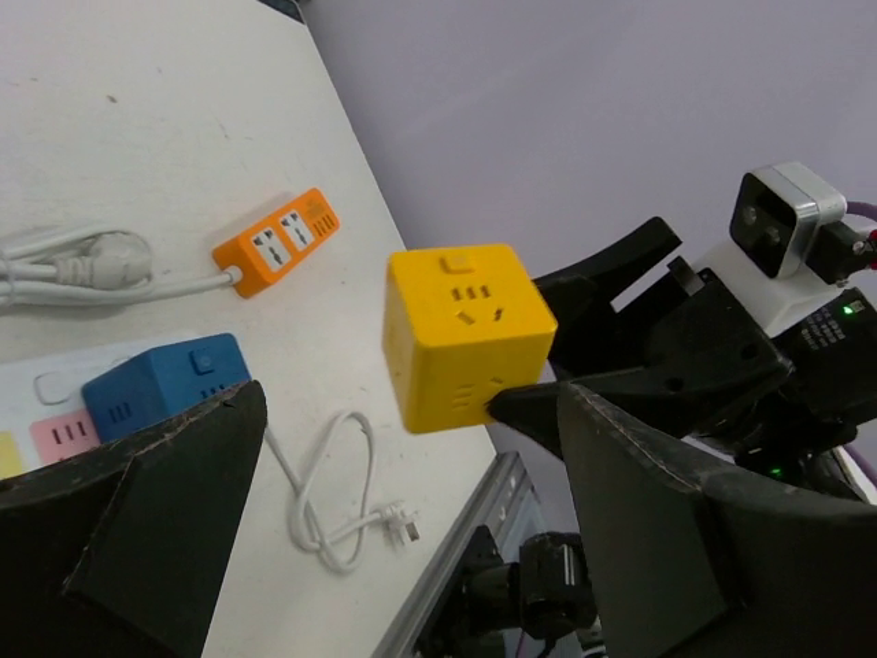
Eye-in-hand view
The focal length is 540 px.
How far is the blue cube plug beyond where the jaws currently end, along the gripper axis, in inches? roughly 2.5 in
Does the TCP fall short of the yellow cube located at (470,328) after 5 in along its heading? Reply YES or NO. NO
How far is it, along the gripper's heading, from the fingertips to the orange power strip located at (281,239), in inches? roughly 11.1 in
The white power strip located at (47,425): how far in front of the fingers, along the direction the hand points, in inches? roughly 1.9 in
Which direction, left or right, aligns the end effector with the blue cube plug? left
